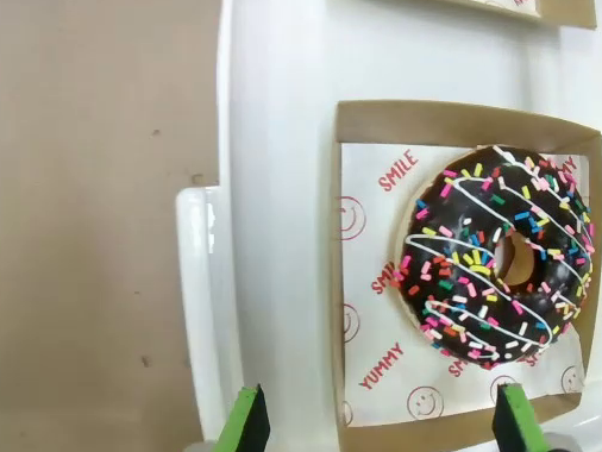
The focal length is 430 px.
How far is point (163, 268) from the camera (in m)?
0.16
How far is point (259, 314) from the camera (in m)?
0.16
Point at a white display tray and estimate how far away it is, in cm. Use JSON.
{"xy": [308, 44], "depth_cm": 15.6}
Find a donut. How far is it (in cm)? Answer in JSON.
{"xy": [503, 194], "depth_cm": 15.4}
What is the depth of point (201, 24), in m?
0.15
